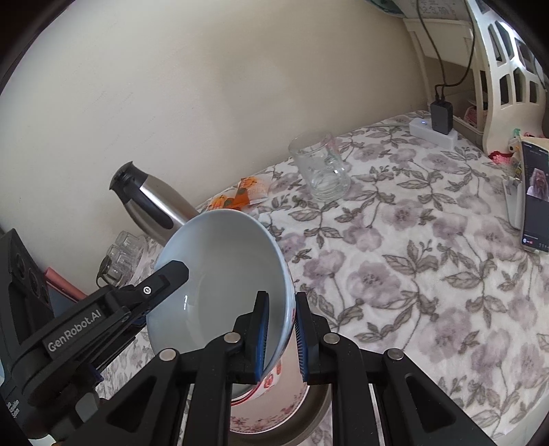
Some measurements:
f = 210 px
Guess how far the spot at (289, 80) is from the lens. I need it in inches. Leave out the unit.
16

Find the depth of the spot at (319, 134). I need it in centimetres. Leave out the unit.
33

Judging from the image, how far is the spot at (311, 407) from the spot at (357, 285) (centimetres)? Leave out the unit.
17

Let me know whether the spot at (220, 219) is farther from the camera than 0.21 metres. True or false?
false

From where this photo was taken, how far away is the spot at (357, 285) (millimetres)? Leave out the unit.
271

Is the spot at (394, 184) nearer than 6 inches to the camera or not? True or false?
false

